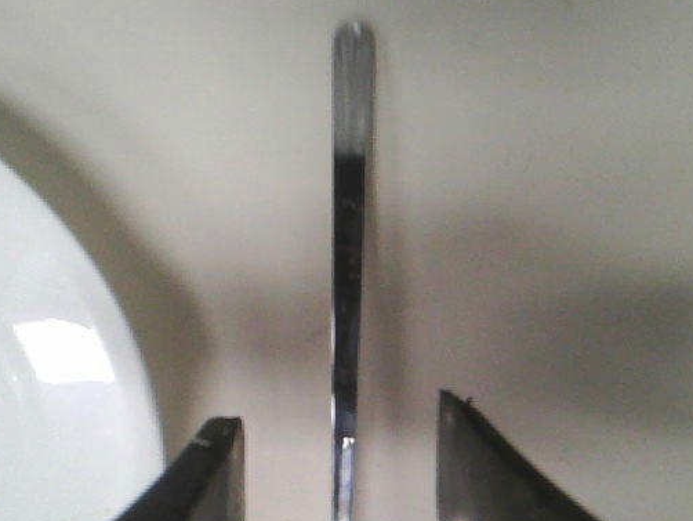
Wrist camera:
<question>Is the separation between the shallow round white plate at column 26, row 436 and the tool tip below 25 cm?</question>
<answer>yes</answer>
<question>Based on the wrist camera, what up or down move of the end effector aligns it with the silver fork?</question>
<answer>7 cm up</answer>
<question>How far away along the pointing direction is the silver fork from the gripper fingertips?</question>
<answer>7 cm</answer>
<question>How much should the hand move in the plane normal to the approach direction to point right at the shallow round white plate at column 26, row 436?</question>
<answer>8 cm left and 3 cm down</answer>
